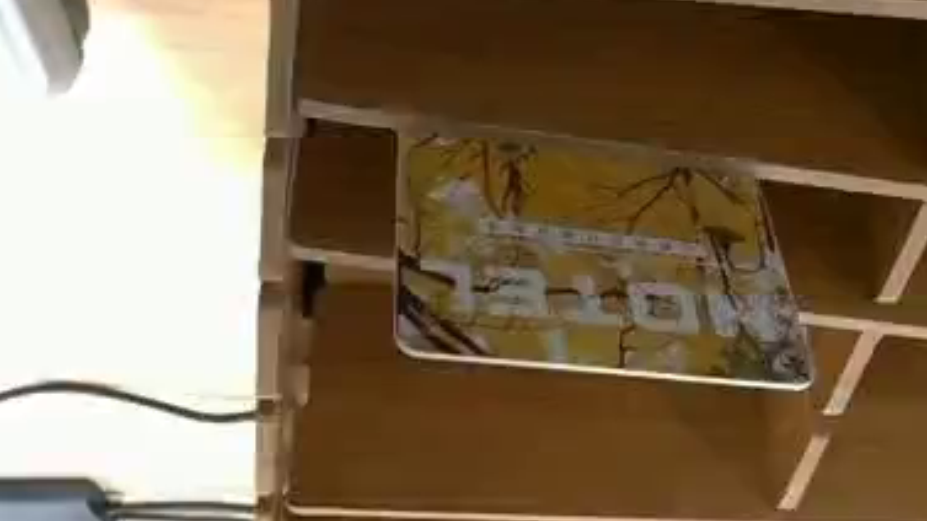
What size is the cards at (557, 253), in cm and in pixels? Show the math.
True size ≈ 5.3 cm
Edges: (396, 239), (786, 273)
Size in the image = √((786 − 396)² + (273 − 239)²) = 391 px
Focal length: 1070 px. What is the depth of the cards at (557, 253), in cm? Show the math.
Depth = focal length × true size / size in the image = 1070 × 5.3 / 391 = 14.5 cm
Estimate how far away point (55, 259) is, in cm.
33.8
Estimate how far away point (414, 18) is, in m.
0.159
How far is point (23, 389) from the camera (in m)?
0.428
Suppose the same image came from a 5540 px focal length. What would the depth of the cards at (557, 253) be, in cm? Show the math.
Depth = focal length × true size / size in the image = 5540 × 5.3 / 391 = 75.1 cm
